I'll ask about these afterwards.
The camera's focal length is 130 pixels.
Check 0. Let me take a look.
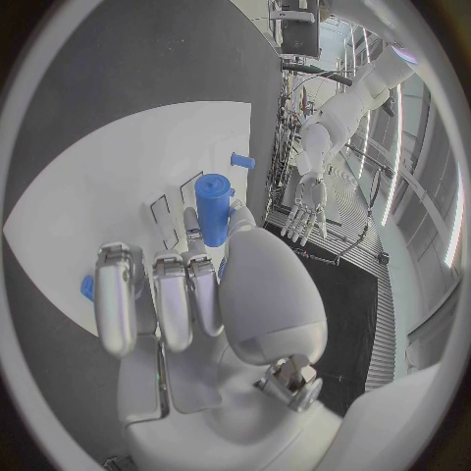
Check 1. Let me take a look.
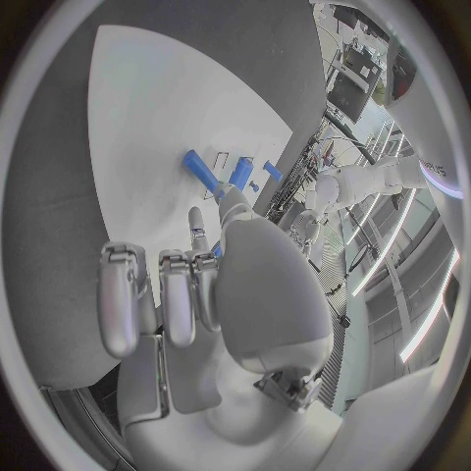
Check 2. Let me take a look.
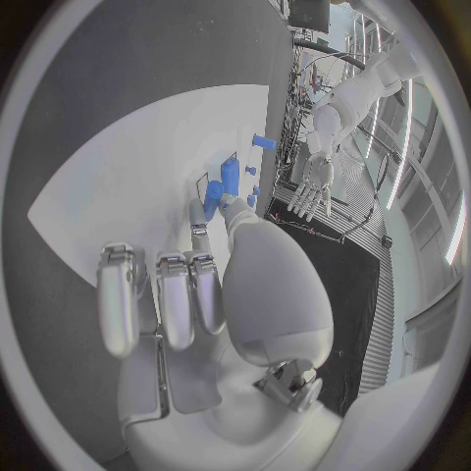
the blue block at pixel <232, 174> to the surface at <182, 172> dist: 6.2cm
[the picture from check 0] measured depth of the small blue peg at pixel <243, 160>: 22.2cm
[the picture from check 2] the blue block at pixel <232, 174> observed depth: 15.6cm
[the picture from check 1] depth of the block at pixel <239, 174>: 17.3cm
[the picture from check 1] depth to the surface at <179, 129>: 9.5cm
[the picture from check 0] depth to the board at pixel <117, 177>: 8.3cm
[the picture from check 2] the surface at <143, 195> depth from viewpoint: 9.1cm
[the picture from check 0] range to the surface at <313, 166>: 30.0cm
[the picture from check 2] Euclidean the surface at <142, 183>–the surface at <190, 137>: 5.9cm
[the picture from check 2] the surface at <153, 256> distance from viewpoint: 11.9cm
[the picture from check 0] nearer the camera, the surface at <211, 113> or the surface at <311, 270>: the surface at <211, 113>
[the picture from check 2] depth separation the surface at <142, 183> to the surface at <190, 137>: 2.7cm
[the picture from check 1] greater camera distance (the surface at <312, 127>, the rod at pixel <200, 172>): the surface at <312, 127>
